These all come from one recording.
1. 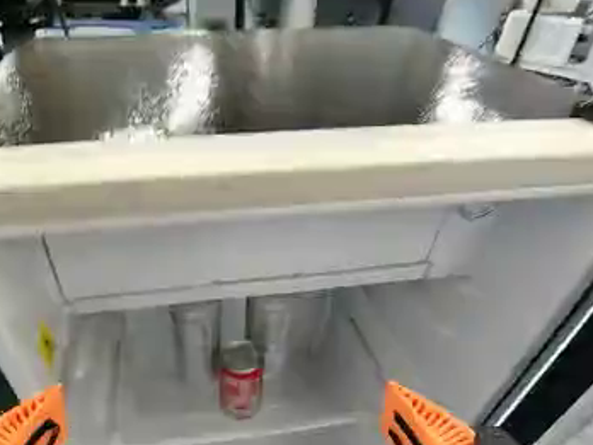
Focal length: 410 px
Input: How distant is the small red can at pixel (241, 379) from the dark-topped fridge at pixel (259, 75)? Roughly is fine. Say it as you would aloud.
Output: thirty-two centimetres
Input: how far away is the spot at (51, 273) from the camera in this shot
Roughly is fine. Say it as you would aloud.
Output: twenty-nine centimetres
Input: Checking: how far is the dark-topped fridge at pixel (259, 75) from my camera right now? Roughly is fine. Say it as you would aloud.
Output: thirty-four centimetres
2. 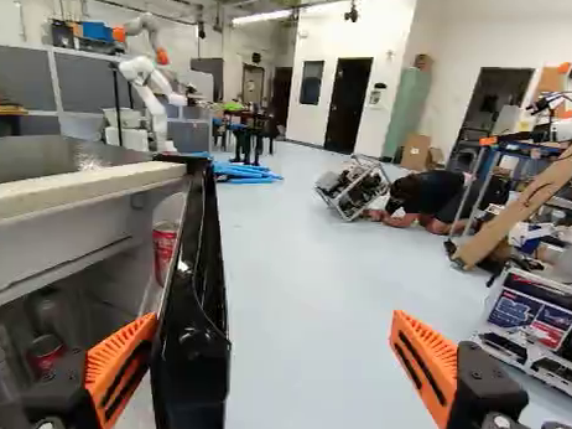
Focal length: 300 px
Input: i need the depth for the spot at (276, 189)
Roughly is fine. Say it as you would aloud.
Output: three hundred eighty centimetres
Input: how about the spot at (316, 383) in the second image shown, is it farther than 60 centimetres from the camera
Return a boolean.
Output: true
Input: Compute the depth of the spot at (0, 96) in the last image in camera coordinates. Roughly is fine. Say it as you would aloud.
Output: two hundred forty-one centimetres
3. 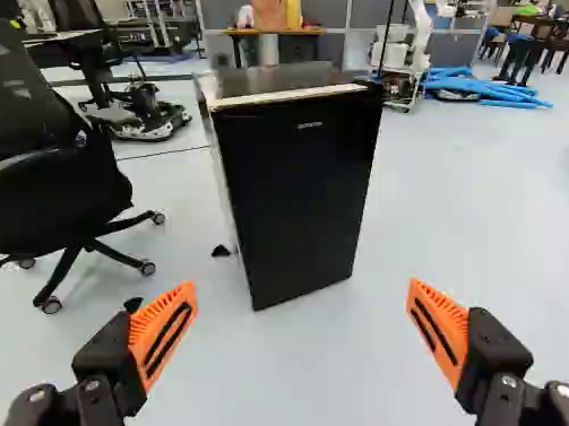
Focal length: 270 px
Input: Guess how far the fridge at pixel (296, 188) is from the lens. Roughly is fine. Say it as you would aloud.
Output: eighty centimetres
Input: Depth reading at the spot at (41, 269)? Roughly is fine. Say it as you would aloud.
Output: one hundred thirty-eight centimetres
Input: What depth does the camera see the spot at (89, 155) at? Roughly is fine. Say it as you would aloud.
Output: one hundred twelve centimetres
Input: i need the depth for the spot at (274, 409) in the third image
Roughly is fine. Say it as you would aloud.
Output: eighty-three centimetres
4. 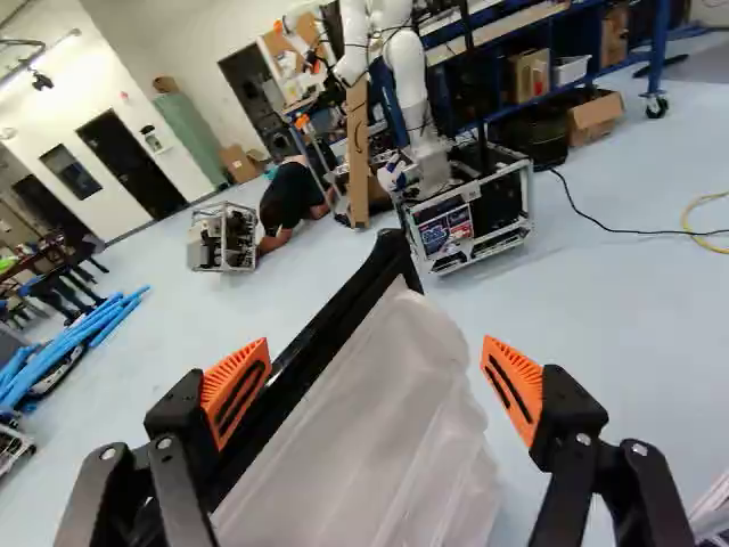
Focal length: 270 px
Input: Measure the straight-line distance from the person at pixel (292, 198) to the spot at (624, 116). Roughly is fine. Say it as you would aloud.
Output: two hundred sixty-nine centimetres
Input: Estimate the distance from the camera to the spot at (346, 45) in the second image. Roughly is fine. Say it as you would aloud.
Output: seven hundred thirty-seven centimetres
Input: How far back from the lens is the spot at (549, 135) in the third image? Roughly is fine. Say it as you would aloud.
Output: two hundred forty-one centimetres
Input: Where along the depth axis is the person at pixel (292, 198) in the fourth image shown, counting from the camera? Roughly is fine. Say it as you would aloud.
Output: two hundred thirty-six centimetres
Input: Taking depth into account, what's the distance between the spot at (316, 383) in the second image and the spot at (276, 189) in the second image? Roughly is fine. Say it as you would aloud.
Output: two hundred ninety-three centimetres
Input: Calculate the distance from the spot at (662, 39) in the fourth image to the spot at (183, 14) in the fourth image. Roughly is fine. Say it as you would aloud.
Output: six hundred ninety centimetres
